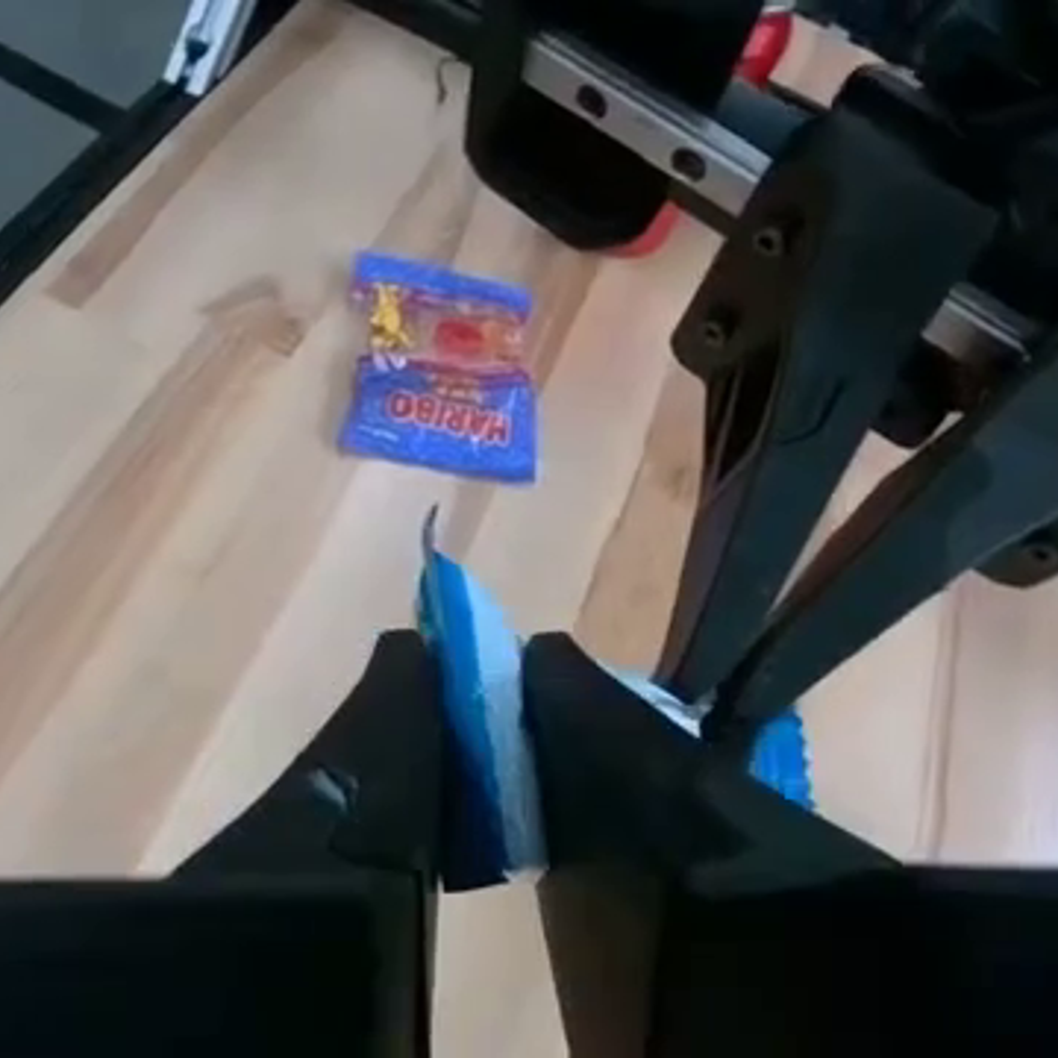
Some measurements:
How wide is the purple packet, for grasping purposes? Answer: 0.067 m
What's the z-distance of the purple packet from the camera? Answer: 0.362 m
